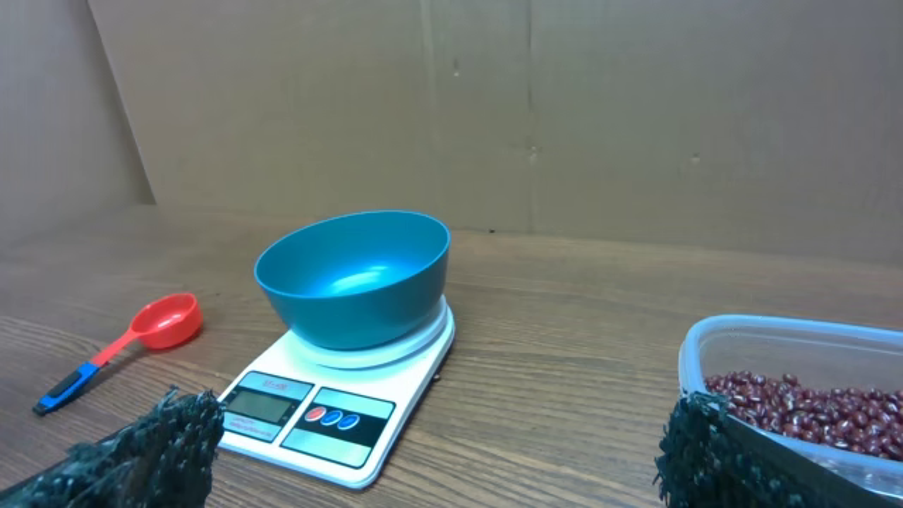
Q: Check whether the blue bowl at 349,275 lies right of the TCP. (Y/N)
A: N.
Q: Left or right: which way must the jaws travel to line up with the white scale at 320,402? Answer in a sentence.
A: To center on the white scale at 320,402, the arm must translate left.
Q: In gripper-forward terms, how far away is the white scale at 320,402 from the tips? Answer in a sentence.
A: The axial distance from the jaws to the white scale at 320,402 is 0.195 metres.
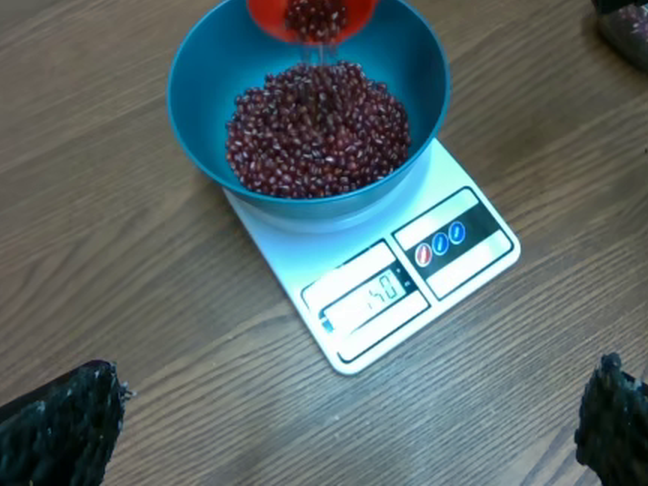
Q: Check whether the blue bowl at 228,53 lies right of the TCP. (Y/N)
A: N.
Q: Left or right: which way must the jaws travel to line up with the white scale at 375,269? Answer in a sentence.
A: To center on the white scale at 375,269, the arm must translate right.
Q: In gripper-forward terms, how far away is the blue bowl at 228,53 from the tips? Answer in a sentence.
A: The axial distance from the jaws to the blue bowl at 228,53 is 0.277 metres.
